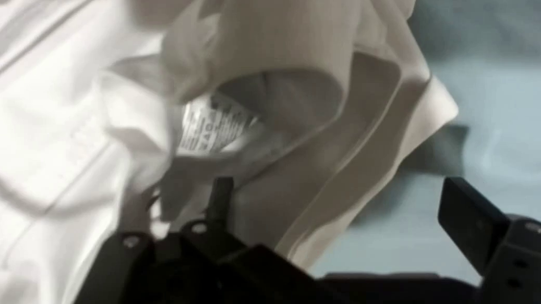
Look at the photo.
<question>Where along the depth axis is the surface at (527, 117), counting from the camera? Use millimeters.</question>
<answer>Approx. 216mm.</answer>
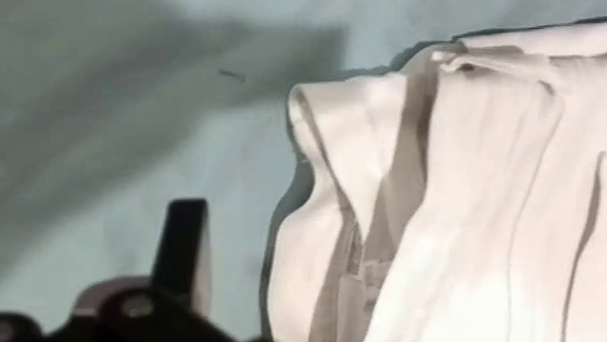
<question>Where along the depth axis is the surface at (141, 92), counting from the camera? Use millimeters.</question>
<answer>Approx. 377mm.</answer>
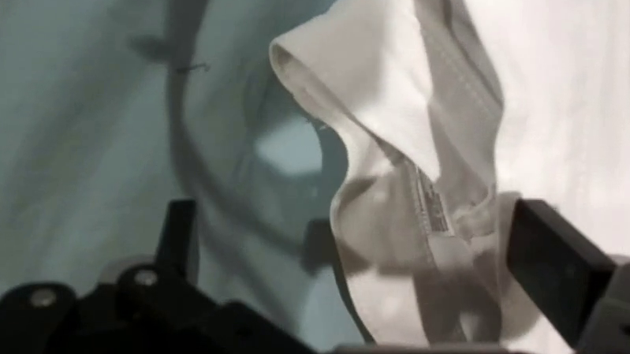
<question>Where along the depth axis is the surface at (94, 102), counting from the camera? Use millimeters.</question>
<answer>Approx. 222mm.</answer>
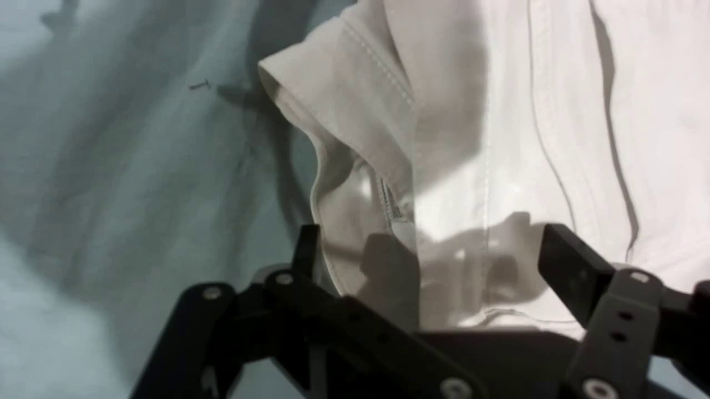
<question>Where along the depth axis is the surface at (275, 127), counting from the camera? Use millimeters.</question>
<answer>Approx. 211mm.</answer>
